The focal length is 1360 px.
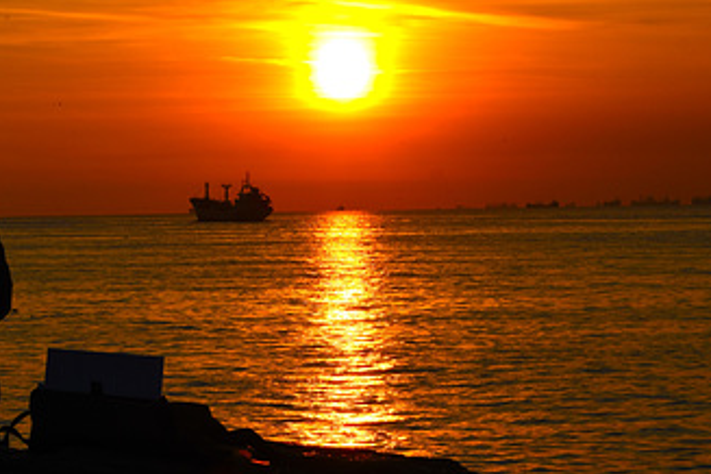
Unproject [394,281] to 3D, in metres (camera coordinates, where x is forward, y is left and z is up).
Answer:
(75.82, -2.16, -2.48)

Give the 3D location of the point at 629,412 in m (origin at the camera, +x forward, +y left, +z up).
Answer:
(23.30, -4.61, -2.96)

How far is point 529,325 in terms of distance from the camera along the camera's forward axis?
43088 millimetres

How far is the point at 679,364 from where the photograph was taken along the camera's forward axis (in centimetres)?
3114

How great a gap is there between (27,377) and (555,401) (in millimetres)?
10840

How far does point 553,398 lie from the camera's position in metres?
25.0

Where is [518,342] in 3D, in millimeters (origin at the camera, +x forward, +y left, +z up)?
(37086, -4389, -2855)

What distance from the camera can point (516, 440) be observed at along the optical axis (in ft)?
66.4

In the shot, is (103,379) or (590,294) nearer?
(103,379)

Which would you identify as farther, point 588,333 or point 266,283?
point 266,283

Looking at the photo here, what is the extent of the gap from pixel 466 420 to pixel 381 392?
4.32m

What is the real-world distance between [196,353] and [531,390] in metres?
10.3

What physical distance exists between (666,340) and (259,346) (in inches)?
433

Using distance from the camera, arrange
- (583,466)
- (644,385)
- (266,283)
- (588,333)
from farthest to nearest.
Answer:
(266,283) > (588,333) > (644,385) > (583,466)

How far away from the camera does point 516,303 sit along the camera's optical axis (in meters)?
53.5

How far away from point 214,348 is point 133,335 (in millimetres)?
4512

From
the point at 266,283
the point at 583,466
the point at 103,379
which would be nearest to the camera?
the point at 103,379

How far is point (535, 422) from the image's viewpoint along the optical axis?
21.9 metres

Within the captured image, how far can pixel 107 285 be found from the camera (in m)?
66.8

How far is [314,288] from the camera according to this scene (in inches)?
2672

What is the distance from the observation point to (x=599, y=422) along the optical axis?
21.9 m

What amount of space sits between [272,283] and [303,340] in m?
33.0

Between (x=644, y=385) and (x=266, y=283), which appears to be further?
(x=266, y=283)
